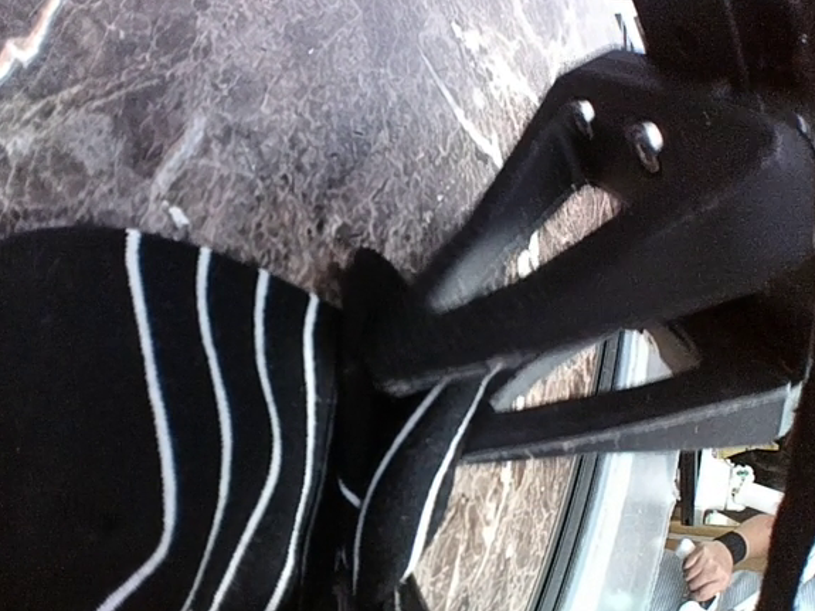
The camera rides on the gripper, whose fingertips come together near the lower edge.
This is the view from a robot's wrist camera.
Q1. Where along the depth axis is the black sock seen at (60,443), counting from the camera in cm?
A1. I'd estimate 5.4 cm.

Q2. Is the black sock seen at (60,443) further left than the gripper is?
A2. yes

